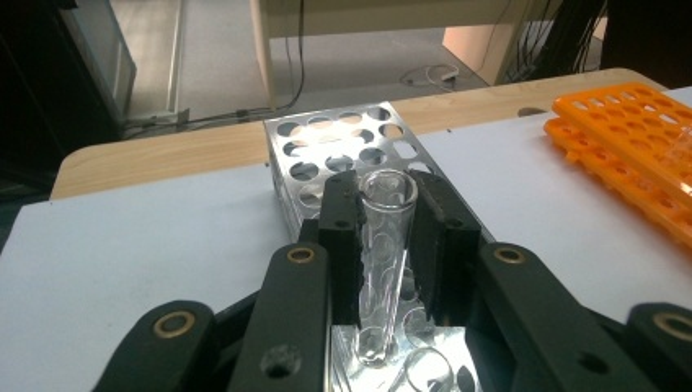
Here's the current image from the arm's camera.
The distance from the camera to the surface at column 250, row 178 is 326 mm.
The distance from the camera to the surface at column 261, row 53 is 1516 mm.
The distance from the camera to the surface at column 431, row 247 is 85 mm.
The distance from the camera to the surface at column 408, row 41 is 2212 mm.
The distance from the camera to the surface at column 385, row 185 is 108 mm.
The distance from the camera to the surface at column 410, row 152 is 244 mm.
